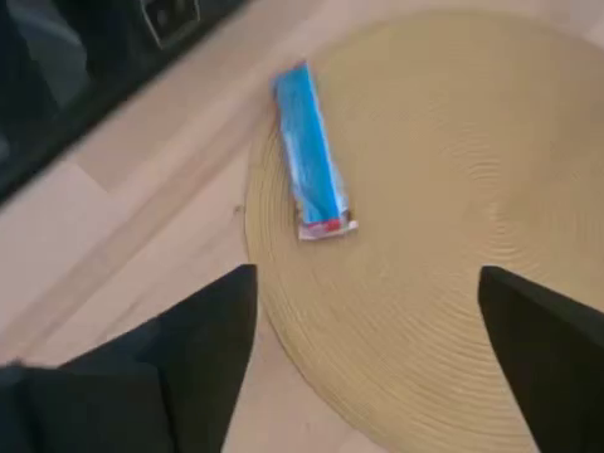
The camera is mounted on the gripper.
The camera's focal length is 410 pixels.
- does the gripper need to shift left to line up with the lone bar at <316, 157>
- yes
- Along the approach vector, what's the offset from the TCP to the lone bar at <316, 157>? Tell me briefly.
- Approximately 18.9 cm.
